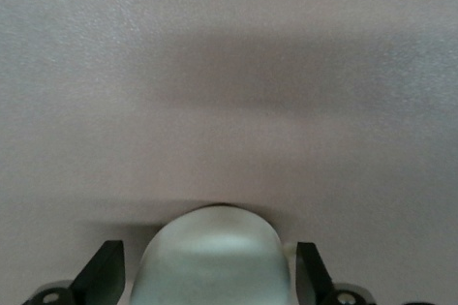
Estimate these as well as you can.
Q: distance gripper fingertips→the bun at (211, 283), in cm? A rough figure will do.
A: 3
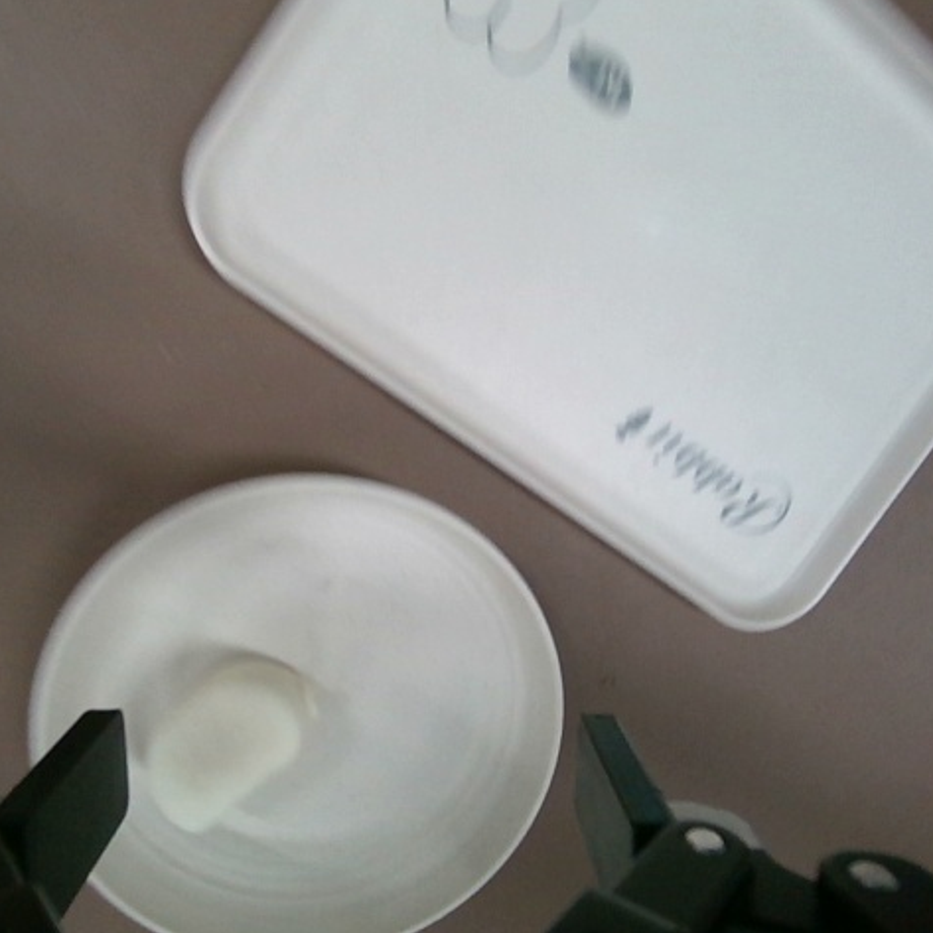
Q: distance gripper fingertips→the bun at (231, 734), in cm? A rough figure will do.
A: 14
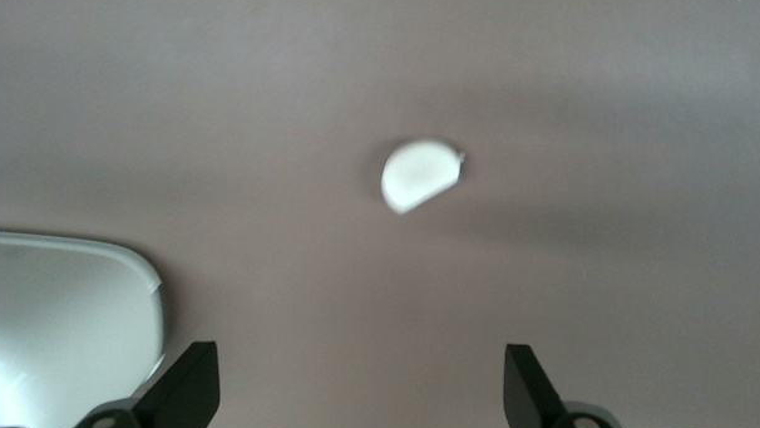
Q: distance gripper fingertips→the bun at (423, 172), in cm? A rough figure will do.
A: 23
